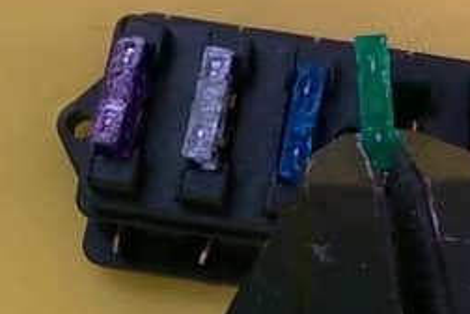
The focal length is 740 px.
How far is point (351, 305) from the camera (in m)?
0.063
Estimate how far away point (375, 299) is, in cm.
6.4
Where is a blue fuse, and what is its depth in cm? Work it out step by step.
Pixel: (306, 118)
Edge pixels: (289, 186), (314, 61)
Span in the image = √((314 - 289)² + (186 - 61)²) = 127 px
Real span ≈ 2.1 cm
Depth = focal length · real span / span in the image = 740 · 2.1 / 127 = 12.2 cm
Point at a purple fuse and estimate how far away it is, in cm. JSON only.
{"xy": [122, 99], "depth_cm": 11.8}
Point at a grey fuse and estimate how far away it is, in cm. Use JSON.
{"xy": [209, 107], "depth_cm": 11.9}
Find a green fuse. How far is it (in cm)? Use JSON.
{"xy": [372, 99], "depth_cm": 10.1}
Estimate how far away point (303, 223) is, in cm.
7.4
